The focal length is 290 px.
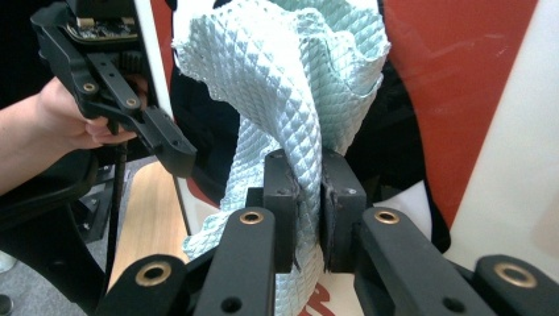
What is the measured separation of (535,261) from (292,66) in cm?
8.9

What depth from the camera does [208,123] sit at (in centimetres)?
14.1

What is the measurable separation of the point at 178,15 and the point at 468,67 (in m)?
0.108

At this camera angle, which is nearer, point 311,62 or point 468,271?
point 468,271

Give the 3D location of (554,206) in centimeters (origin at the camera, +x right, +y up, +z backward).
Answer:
(7.1, -1.2, -7.4)

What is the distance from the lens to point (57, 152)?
26.4cm

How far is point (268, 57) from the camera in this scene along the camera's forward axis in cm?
7.7

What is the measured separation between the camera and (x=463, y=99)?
0.247 ft

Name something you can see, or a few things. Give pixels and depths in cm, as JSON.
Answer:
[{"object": "red board", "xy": [463, 86], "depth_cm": 7.4}, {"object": "quilted cloth", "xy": [290, 79], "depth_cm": 7.8}]

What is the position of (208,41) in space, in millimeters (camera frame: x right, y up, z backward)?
(-20, 34, -82)

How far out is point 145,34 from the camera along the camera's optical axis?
13.1cm

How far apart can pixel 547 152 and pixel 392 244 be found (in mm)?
47

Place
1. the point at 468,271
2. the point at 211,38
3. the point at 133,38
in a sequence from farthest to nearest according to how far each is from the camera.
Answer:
the point at 133,38 → the point at 211,38 → the point at 468,271

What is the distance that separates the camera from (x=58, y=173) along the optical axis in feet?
1.049

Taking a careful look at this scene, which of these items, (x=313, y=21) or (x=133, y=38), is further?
(x=133, y=38)

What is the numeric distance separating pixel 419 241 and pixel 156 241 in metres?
0.349

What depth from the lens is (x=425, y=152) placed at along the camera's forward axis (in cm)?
8.7

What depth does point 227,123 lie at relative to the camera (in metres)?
0.134
